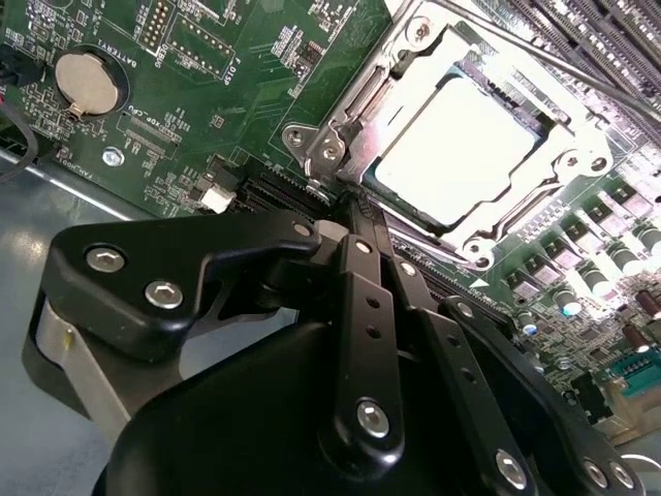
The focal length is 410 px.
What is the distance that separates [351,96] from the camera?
13.3 cm

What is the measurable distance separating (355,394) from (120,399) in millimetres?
38

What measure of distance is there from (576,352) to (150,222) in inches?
8.34

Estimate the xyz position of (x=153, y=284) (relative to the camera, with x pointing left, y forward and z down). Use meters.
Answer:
(0.032, 0.074, 0.007)

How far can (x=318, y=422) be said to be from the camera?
67 millimetres

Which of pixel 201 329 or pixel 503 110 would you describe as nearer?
pixel 201 329

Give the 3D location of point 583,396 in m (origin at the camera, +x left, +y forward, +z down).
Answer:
(-0.132, 0.211, 0.079)

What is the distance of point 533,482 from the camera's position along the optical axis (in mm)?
66

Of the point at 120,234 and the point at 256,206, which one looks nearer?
the point at 120,234

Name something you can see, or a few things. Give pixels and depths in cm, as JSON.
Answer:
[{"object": "cpu", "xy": [467, 154], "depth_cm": 13.9}, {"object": "motherboard", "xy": [207, 83], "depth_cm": 13.7}]

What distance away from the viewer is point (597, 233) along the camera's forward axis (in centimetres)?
16.0

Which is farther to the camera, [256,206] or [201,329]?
[256,206]

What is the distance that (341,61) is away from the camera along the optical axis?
0.13 meters

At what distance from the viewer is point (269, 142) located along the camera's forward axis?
14.8cm

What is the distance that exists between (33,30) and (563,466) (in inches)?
7.40

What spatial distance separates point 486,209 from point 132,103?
5.25 inches

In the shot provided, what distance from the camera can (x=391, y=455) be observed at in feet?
0.20

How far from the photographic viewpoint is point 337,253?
12.0 cm
